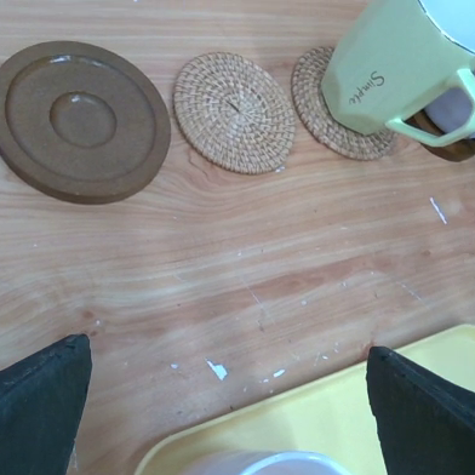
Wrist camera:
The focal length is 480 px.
Could you estimate how far the tan woven coaster at <234, 112> is from the camera? Give it in cm.
From where the picture was taken, the tan woven coaster at <234, 112> is about 34.5 cm away.
How wide must the gripper open to fit around the tan woven coaster at <234, 112>? Give it in cm.
From the image, the width of the tan woven coaster at <234, 112> is estimated at 9.5 cm.
